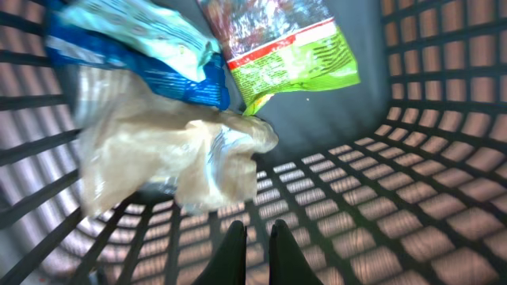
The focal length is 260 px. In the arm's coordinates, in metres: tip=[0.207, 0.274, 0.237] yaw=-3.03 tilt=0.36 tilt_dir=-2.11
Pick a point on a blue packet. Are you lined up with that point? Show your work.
Blue packet: pixel (80, 47)
Going straight down, the gripper lands at: (217, 152)
Offset right in the picture ≈ -0.119 m
Offset up in the picture ≈ 0.095 m
Picture right, in the arm's axes = (cos(yaw), sin(yaw)) = (cos(-3.03), sin(-3.03)) = (-0.994, -0.111)
Picture up, in the arm's axes = (-sin(yaw), cos(yaw)) = (0.111, -0.994)
Move = offset right × picture right + offset up × picture up = -0.119 × (-0.994, -0.111) + 0.095 × (0.111, -0.994) = (0.129, -0.081) m
Goal = tip + move = (0.207, 0.274) + (0.129, -0.081) = (0.336, 0.193) m
Distance to move = √(0.129² + (-0.081)²) = 0.152 m
Lined up (within 0.02 m)? 0.152 ≥ 0.02, so no
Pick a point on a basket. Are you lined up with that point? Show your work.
Basket: pixel (383, 173)
Going straight down, the gripper lands at: (217, 152)
Offset right in the picture ≈ 0.152 m
Offset up in the picture ≈ -0.019 m
Picture right, in the arm's axes = (cos(yaw), sin(yaw)) = (cos(-3.03), sin(-3.03)) = (-0.994, -0.111)
Picture up, in the arm's axes = (-sin(yaw), cos(yaw)) = (0.111, -0.994)
Move = offset right × picture right + offset up × picture up = 0.152 × (-0.994, -0.111) + (-0.019) × (0.111, -0.994) = (-0.153, 0.002) m
Goal = tip + move = (0.207, 0.274) + (-0.153, 0.002) = (0.054, 0.276) m
Distance to move = √((-0.153)² + 0.002²) = 0.153 m
Lined up (within 0.02 m)? 0.153 ≥ 0.02, so no
